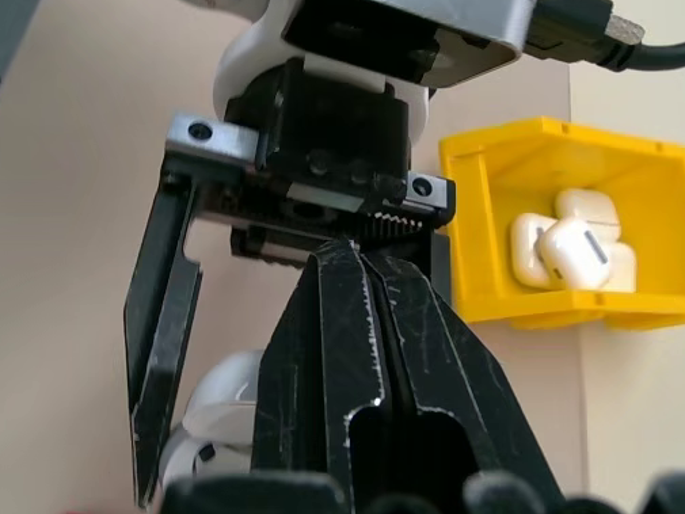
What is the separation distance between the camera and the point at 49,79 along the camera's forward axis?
0.892 feet

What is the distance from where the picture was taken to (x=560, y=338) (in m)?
0.363

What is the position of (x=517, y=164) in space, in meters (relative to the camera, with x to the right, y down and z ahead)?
(0.110, -0.058, 0.340)

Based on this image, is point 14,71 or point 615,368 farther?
point 615,368

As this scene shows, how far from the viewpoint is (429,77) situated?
0.120m

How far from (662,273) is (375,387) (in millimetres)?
362

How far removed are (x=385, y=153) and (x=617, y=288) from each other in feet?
0.901

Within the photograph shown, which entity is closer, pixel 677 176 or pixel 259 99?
pixel 259 99

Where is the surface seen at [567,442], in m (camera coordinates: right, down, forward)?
(0.142, 0.117, 0.348)

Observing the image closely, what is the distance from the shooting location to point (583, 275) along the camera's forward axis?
1.090 feet

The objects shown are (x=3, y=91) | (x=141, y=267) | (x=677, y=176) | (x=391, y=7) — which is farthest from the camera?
(x=677, y=176)

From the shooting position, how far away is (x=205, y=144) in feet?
0.413

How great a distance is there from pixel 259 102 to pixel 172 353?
6.7 centimetres

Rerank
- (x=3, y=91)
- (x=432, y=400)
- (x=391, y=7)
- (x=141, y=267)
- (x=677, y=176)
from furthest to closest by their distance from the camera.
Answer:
(x=677, y=176) → (x=3, y=91) → (x=141, y=267) → (x=391, y=7) → (x=432, y=400)

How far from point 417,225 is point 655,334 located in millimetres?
335

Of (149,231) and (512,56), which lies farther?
(149,231)

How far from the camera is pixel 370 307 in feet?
0.233

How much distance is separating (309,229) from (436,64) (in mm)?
58

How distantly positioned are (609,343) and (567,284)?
80 millimetres

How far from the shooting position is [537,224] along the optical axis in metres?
0.347

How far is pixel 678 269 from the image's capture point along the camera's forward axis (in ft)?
1.159

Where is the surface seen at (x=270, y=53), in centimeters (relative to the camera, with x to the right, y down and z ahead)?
(-1.8, -5.1, 13.2)

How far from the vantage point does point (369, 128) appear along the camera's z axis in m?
0.131
